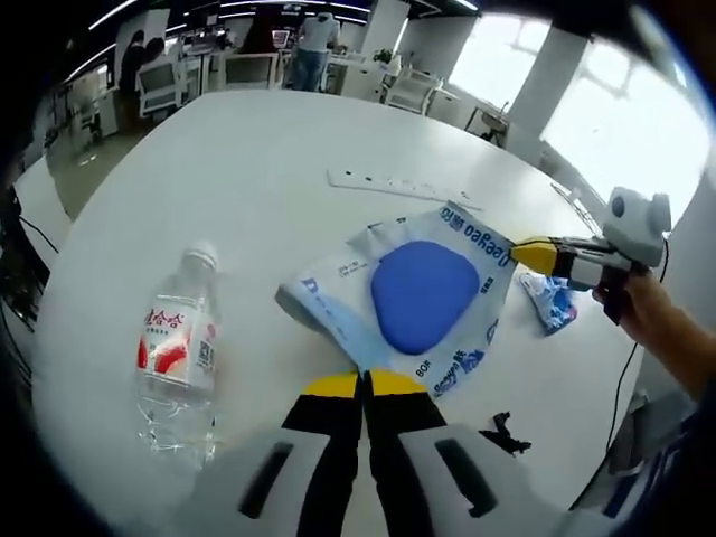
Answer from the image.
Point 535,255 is 0.100 m above the table.
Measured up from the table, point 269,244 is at 0.000 m.
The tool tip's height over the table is 0.061 m.
